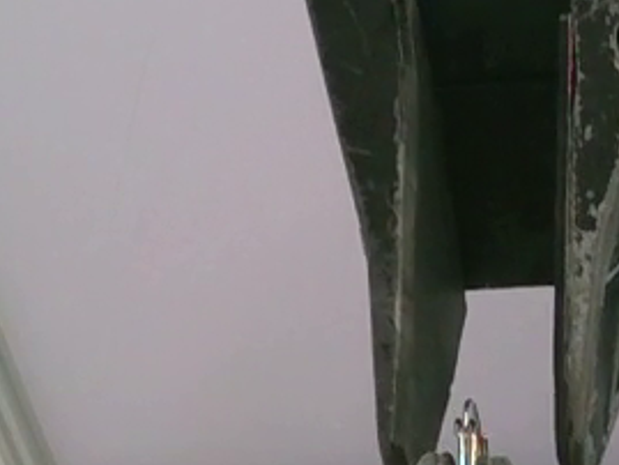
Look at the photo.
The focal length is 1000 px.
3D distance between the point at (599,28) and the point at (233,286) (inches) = 28
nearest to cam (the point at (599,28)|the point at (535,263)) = point at (599,28)
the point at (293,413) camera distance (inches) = 35
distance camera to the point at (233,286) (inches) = 35
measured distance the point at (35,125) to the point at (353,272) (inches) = 12
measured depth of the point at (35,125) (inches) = 35
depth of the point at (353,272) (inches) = 33
